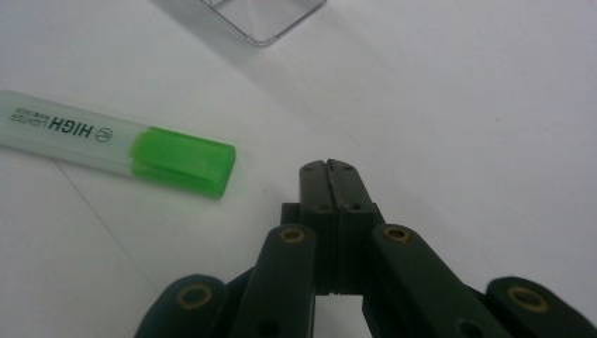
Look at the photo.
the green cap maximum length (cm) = 4.3
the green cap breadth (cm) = 2.2
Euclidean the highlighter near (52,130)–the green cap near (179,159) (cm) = 5.9
